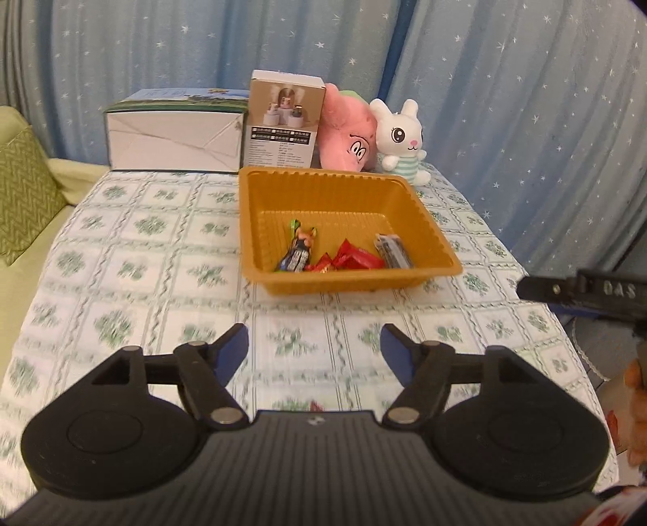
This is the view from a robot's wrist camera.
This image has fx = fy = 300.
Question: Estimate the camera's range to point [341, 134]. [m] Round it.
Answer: 0.55m from the camera.

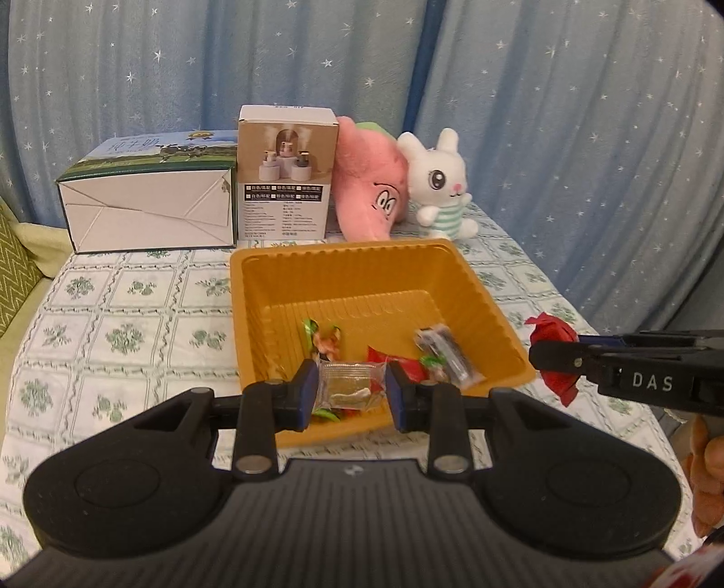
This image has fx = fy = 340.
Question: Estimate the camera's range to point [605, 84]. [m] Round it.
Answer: 0.53m from the camera.

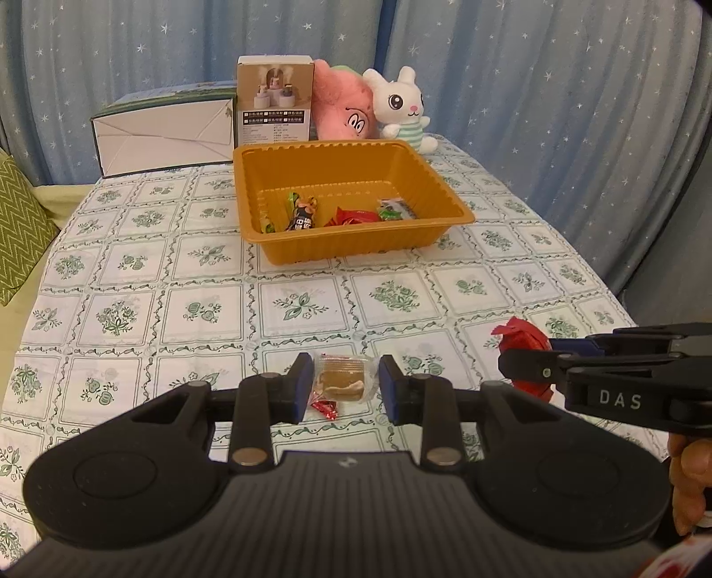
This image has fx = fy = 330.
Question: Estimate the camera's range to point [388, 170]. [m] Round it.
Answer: 0.51m from the camera.

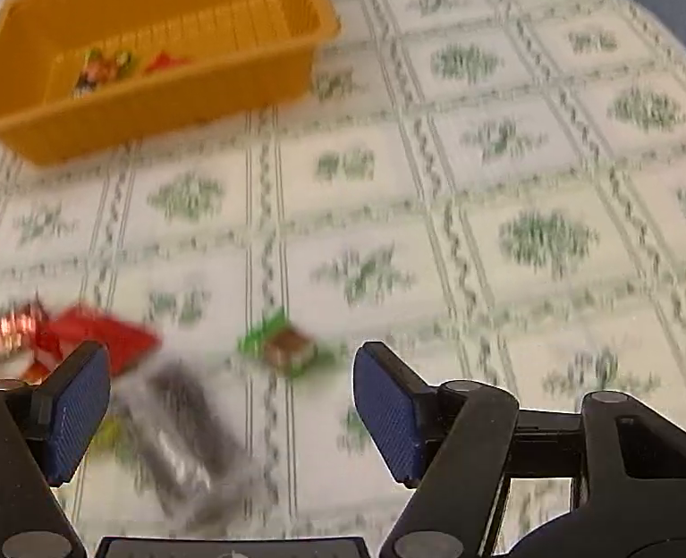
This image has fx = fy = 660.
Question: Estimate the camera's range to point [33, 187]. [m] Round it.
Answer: 0.44m from the camera.

